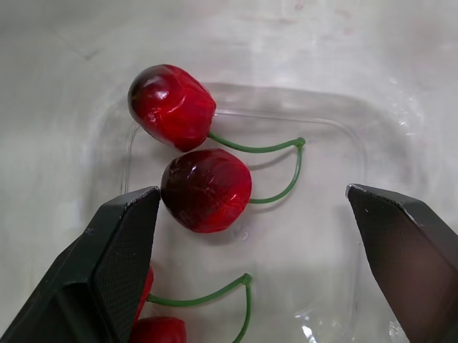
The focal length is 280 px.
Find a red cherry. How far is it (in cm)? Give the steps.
Position in the image: (205, 185)
Edge pixels: (176, 218), (236, 158)
Apparent span = √((236 - 176)² + (218 - 158)²) = 85 px
Actual span ≈ 3.0 cm
Depth = focal length · actual span / apparent span = 280 · 3.0 / 85 = 9.9 cm
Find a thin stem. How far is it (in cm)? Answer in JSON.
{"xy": [298, 142], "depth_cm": 11.9}
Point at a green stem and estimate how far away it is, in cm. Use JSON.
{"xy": [245, 280], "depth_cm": 11.6}
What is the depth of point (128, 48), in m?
0.118
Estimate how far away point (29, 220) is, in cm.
11.5
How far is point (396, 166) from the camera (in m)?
0.116
